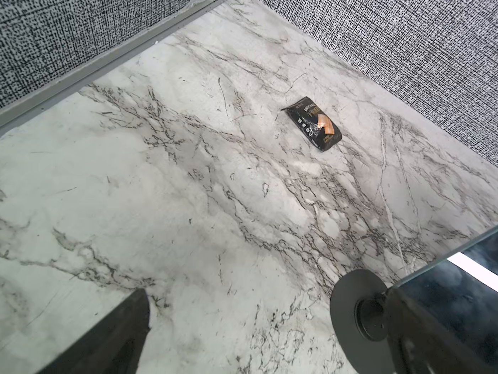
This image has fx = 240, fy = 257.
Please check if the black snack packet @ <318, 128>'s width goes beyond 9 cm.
No.
